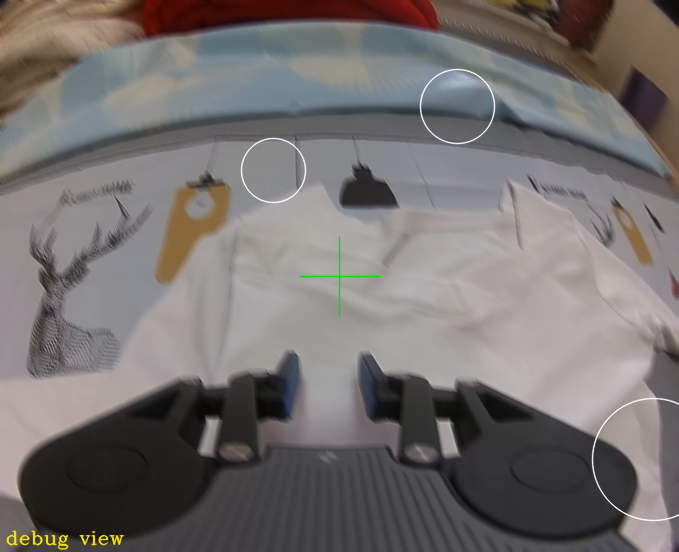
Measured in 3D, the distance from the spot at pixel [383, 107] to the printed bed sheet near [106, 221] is thirty-eight centimetres.
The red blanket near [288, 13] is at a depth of forty centimetres.
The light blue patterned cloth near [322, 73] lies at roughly forty centimetres from the camera.
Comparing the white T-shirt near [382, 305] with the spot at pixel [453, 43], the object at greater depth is the spot at pixel [453, 43].
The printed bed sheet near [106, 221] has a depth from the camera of twenty-seven centimetres.
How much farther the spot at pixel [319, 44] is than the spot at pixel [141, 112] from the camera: eight centimetres.
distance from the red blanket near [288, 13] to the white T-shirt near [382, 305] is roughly fifty-five centimetres
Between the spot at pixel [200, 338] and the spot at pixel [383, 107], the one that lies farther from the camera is the spot at pixel [383, 107].
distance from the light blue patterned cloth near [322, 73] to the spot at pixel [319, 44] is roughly ten centimetres
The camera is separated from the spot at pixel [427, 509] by four centimetres.
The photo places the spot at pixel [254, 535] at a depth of four centimetres.
